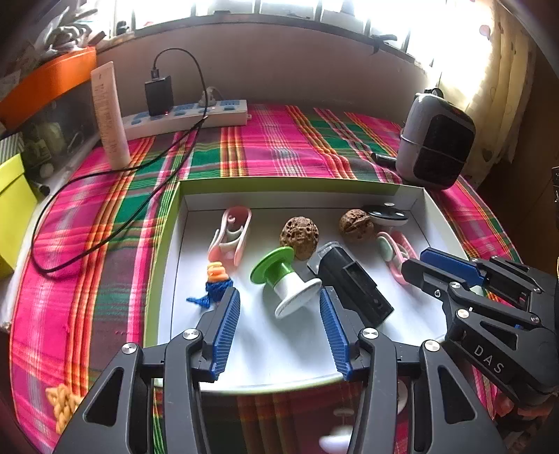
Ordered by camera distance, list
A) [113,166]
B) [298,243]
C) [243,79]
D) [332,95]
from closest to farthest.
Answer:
[298,243] → [113,166] → [243,79] → [332,95]

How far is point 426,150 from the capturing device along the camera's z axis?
0.210m

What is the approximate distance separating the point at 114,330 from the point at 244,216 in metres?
0.133

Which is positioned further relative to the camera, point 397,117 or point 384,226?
point 397,117

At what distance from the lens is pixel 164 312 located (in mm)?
111

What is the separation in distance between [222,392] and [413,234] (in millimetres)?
215

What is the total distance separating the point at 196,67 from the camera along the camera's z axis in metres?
0.328

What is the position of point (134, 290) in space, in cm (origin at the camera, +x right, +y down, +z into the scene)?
(-10.9, 4.0, 13.1)

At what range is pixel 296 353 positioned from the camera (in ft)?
0.392

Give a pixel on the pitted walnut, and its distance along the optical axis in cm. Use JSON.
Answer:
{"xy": [299, 237], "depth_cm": 14.4}

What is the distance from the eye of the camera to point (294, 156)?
0.826 ft

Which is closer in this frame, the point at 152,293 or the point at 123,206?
the point at 152,293

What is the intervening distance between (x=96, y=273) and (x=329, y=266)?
0.619 feet

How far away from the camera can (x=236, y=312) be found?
0.107 metres

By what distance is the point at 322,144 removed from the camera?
0.968 feet

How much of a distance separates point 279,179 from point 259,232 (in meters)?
0.046

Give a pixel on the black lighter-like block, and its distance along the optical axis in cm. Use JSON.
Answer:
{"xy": [353, 283], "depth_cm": 12.8}

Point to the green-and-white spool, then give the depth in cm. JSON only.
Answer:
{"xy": [285, 281], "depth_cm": 12.2}

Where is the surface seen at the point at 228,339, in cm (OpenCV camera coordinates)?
(-2.2, 4.5, 8.5)

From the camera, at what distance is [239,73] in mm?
364
